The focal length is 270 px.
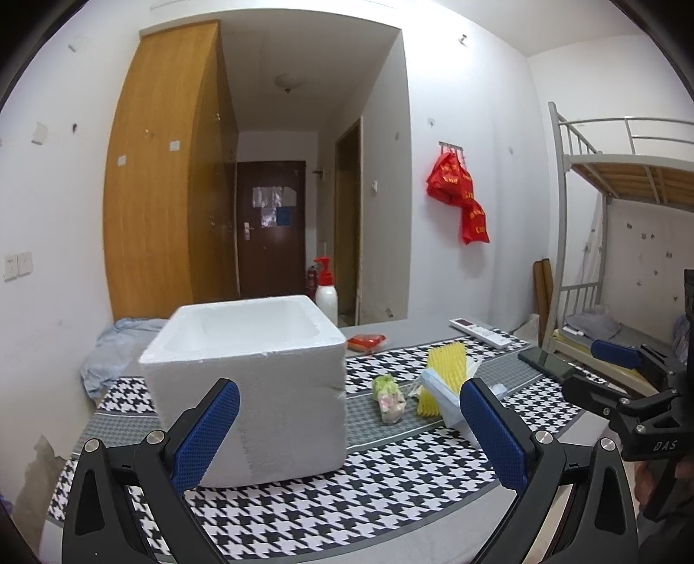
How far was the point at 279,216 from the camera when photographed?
368.1 cm

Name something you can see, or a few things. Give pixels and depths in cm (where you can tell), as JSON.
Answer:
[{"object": "houndstooth tablecloth", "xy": [347, 498], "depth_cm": 21.7}, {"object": "small green-and-pink packet", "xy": [387, 395], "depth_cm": 35.0}, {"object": "bunk bed", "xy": [601, 239]}, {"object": "yellow foam net", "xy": [440, 372]}, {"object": "open white foam box", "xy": [256, 382], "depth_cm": 19.6}]

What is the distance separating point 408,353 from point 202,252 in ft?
5.128

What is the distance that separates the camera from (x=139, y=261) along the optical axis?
3.749 ft

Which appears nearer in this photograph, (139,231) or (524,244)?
(139,231)

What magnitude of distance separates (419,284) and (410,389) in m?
1.255

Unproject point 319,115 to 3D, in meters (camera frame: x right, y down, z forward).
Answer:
(-0.385, -2.448, 2.879)

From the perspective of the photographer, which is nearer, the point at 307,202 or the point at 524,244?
the point at 524,244

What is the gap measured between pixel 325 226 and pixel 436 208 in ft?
6.851

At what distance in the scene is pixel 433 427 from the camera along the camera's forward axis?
12.64 inches

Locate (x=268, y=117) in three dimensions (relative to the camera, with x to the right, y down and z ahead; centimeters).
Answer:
(-107.4, -244.8, 280.9)

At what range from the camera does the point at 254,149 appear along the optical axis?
3.300 m

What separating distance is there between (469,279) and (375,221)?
2.699 ft

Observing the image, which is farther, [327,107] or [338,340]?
[327,107]

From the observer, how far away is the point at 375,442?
301 mm

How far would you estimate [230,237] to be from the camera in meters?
3.074

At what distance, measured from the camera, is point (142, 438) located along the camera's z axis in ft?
0.819

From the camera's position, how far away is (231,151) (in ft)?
8.698
